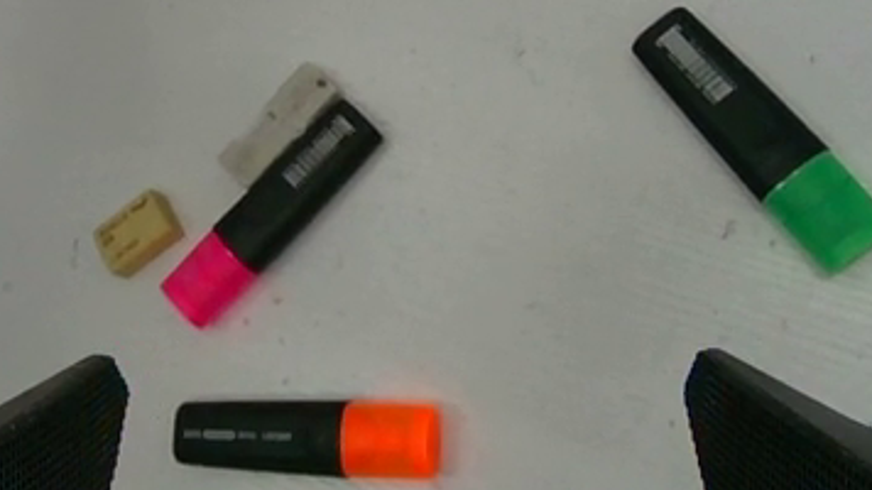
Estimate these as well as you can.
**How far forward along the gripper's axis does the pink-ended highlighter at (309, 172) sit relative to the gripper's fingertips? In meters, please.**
0.174 m.

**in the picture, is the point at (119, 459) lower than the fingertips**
Yes.

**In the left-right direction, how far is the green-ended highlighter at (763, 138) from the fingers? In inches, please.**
Right 4.5 in.

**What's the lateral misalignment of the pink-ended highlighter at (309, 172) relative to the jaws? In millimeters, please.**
Left 39 mm.

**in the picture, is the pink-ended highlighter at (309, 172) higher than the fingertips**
Yes.

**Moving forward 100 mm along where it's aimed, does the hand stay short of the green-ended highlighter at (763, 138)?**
Yes.

